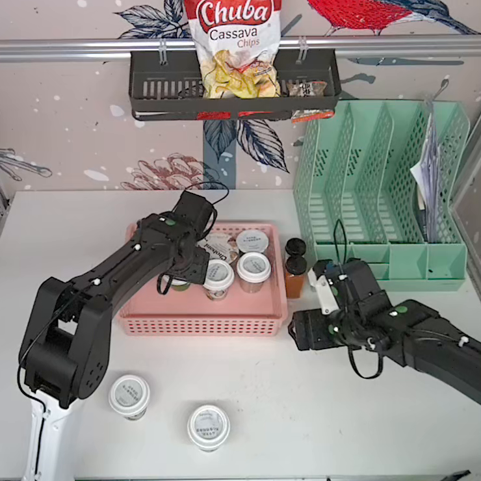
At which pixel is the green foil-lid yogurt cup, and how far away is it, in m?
(249, 241), 1.063 m
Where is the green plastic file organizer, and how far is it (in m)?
(371, 181), 1.141 m
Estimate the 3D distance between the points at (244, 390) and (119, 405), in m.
0.242
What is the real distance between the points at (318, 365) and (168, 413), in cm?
31.0
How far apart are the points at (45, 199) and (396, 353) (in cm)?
94.7
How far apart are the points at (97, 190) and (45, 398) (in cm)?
76.5
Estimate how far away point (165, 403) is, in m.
0.888
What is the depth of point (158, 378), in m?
0.925
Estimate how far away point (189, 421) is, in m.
0.799
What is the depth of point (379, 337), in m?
0.618
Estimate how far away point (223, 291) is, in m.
1.006
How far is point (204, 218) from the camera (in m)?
0.822
